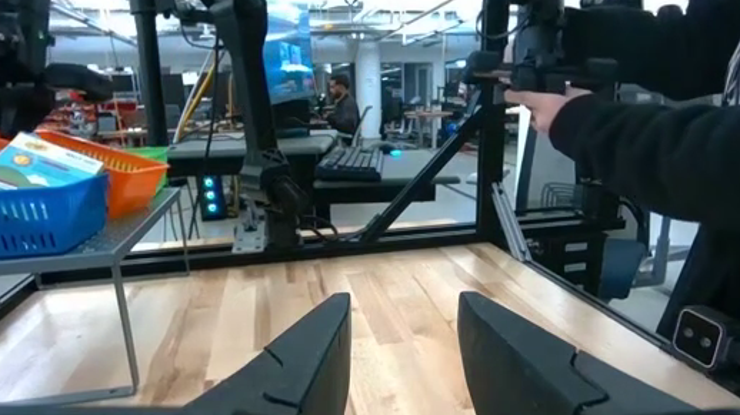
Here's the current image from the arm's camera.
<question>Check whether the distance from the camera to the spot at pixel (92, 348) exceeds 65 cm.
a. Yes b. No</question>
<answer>b. No</answer>
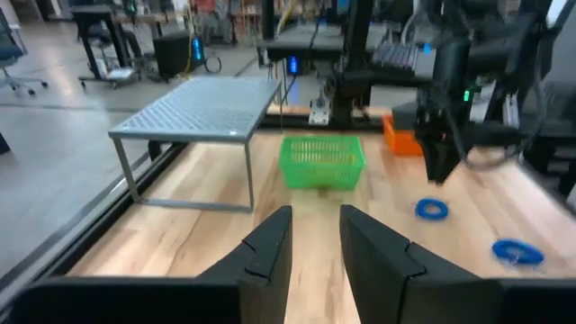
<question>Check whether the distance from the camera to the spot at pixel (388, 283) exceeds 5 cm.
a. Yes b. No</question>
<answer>a. Yes</answer>
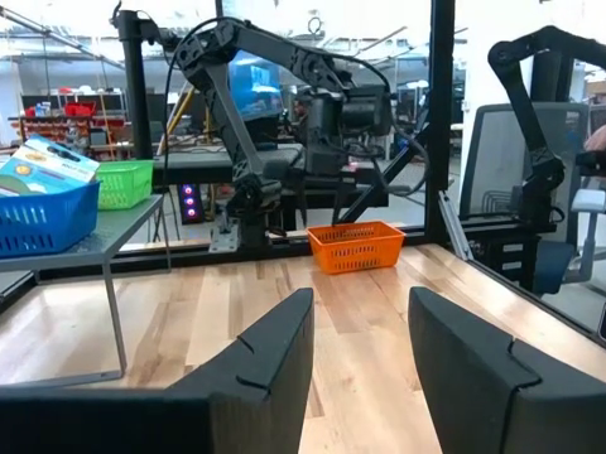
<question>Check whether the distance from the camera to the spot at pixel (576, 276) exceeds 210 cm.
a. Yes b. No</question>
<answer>b. No</answer>
